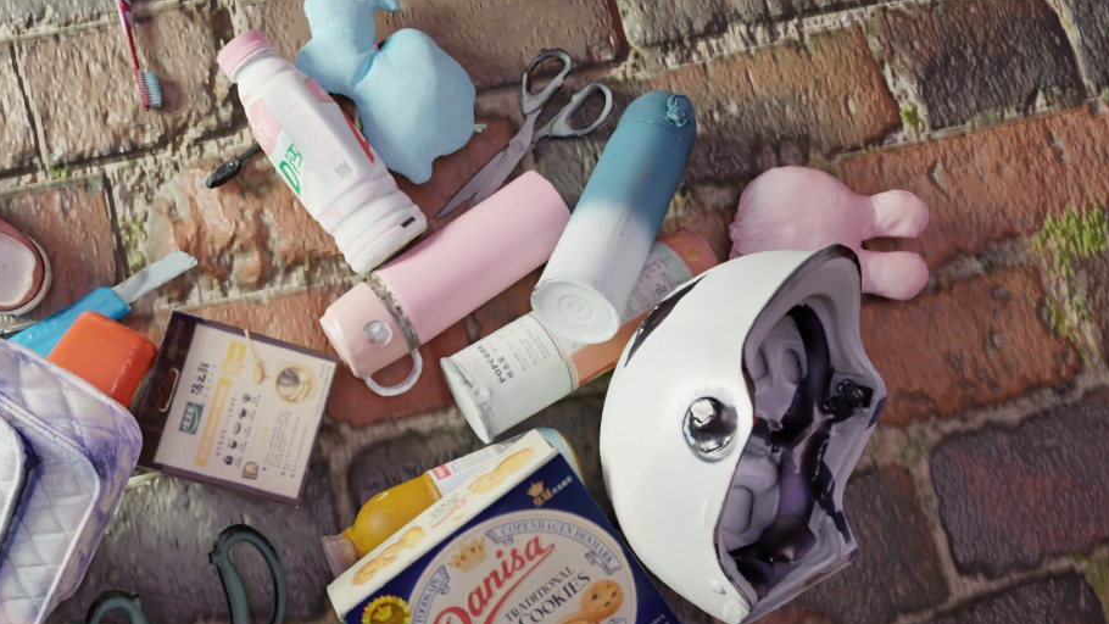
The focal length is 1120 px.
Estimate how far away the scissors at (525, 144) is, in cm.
88.9
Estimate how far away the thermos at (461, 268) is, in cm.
83.8
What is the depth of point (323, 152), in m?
0.801
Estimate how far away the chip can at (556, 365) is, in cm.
83.5
